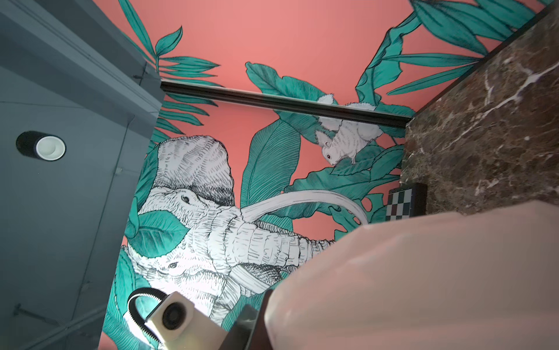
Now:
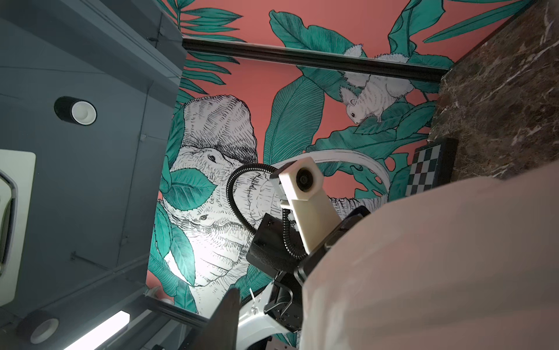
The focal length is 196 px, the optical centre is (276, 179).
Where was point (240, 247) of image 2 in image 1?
[214, 298]
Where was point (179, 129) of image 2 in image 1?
[152, 169]
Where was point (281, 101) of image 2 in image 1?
[259, 142]
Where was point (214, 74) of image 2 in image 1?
[192, 115]
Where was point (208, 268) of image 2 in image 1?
hidden
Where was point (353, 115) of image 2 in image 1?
[328, 156]
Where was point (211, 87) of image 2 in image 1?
[188, 128]
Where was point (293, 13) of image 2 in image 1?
[267, 65]
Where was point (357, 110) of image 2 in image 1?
[332, 151]
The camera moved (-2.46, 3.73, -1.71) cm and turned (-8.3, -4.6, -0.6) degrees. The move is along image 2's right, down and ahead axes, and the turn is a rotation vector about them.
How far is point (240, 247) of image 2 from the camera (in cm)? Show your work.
Match in image 1: (214, 298)
Lens distortion: small, but non-square pixels can throw off triangulation
Depth ≈ 75.3 cm
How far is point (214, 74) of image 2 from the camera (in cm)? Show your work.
Match in image 1: (192, 115)
Lens distortion: small, but non-square pixels can throw off triangulation
Depth ≈ 78.4 cm
